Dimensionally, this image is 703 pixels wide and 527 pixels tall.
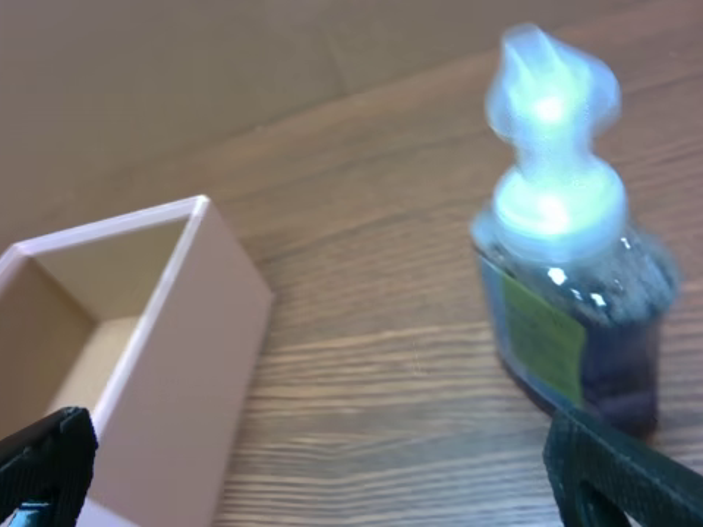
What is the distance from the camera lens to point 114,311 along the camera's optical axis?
1.329 ft

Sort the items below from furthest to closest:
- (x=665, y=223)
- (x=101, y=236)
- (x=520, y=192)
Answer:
(x=101, y=236) > (x=665, y=223) > (x=520, y=192)

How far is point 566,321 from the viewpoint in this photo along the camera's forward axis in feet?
0.589

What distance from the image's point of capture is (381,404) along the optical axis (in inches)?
10.86

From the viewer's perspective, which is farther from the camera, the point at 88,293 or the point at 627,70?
the point at 627,70

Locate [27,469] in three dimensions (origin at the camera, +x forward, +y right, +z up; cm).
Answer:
(7.1, -5.2, -3.3)

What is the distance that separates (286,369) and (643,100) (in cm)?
34.8

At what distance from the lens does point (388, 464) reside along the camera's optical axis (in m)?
0.250

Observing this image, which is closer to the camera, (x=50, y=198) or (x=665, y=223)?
(x=665, y=223)

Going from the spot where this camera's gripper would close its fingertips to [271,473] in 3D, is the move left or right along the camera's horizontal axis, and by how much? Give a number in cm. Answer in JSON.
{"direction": "left", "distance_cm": 3.8}

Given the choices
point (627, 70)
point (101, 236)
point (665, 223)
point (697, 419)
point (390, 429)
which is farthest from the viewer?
point (627, 70)

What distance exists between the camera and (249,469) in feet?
0.893

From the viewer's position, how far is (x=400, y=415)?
0.878ft

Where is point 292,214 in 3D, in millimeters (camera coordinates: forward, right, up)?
(443, -56, 46)

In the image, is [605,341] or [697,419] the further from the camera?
[697,419]

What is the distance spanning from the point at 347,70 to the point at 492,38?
0.536 feet

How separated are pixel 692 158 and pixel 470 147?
6.17 inches

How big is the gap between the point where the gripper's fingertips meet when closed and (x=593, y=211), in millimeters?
123

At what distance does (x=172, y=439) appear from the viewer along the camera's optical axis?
0.231 m

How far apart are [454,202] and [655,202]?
0.425 feet

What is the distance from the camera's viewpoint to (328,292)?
35.6cm

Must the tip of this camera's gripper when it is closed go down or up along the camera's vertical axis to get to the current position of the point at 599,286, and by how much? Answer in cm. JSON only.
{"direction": "up", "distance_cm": 2.7}

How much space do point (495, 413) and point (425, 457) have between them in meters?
0.043

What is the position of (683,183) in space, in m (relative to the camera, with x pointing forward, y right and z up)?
(0.321, 0.212, 0.051)

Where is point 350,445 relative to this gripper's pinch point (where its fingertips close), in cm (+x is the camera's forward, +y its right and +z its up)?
(16.9, 0.7, -6.7)

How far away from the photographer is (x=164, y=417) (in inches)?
8.99

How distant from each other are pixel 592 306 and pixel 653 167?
0.223 metres
